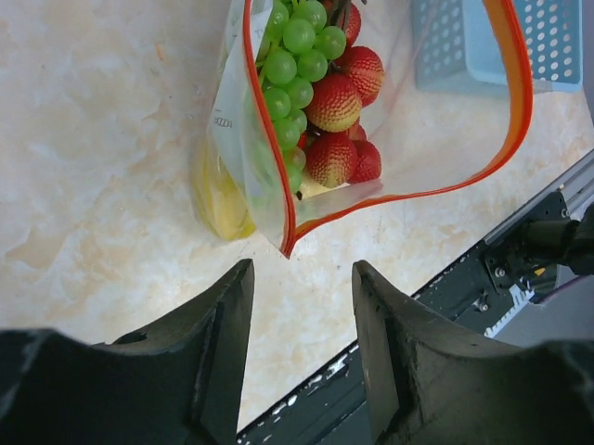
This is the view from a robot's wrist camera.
> Where's the light-blue basket at column 458, row 57 relative to the claw, left or right? Answer in a sentence.
The light-blue basket at column 458, row 57 is positioned to the gripper's right.
> How far ahead of the fingertips, along the approach axis, is the light-blue basket at column 458, row 57? Answer in a sentence.
Along the gripper's pointing direction, the light-blue basket at column 458, row 57 lies ahead of the fingertips by 29.3cm.
